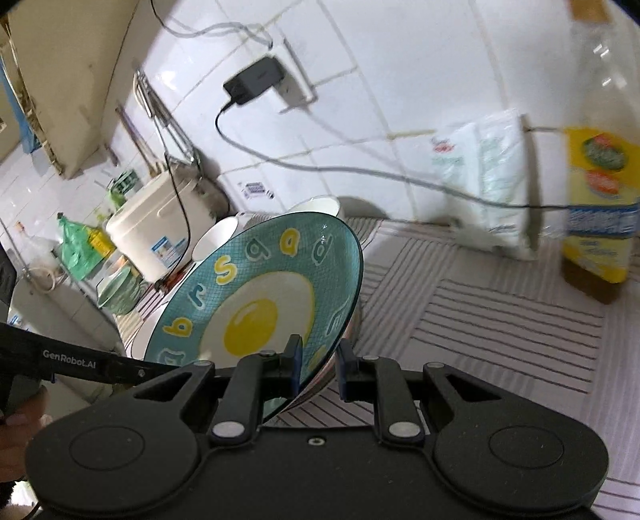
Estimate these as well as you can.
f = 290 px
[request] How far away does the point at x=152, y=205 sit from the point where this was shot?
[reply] 57.5 centimetres
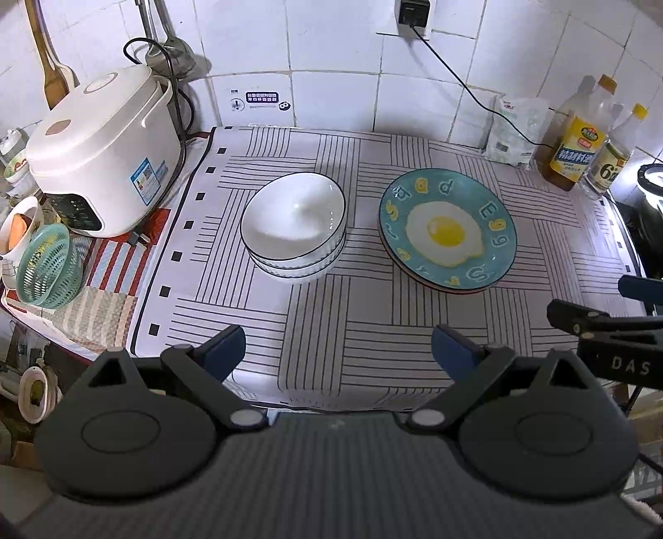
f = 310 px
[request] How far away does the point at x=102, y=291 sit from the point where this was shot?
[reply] 37.2 centimetres
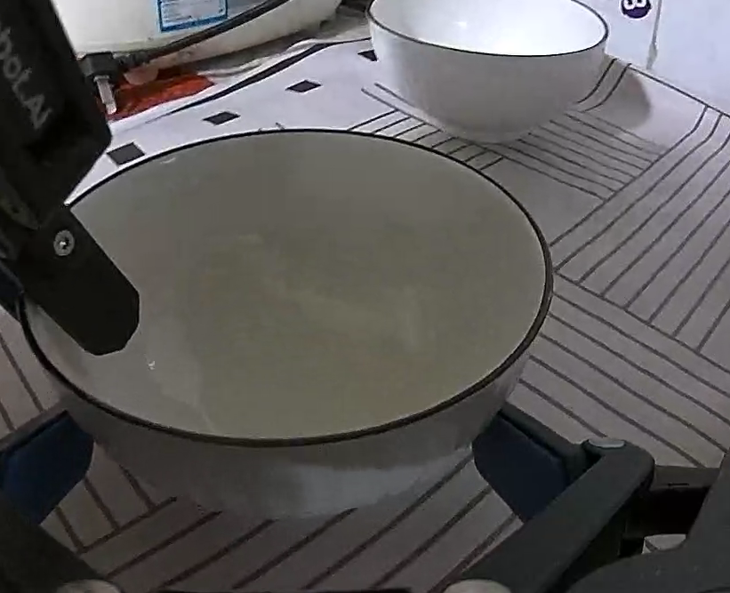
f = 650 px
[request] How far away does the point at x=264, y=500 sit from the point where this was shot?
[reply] 10.3 centimetres
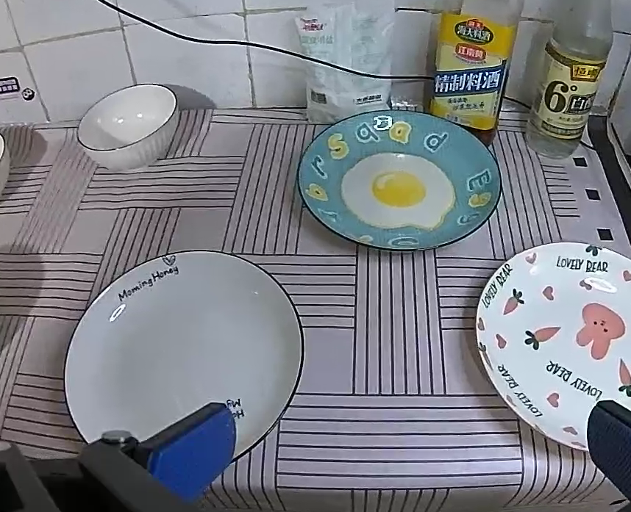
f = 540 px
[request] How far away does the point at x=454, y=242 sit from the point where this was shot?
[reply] 49.7 centimetres
